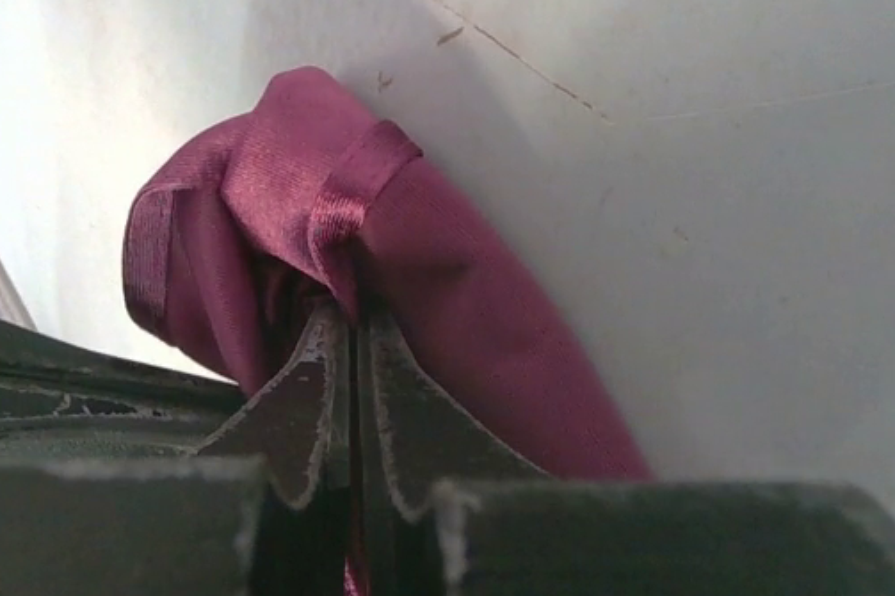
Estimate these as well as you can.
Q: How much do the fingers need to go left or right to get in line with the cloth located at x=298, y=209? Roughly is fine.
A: 1 centimetre to the left
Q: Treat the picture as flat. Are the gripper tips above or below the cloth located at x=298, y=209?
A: below
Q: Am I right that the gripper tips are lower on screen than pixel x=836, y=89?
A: yes
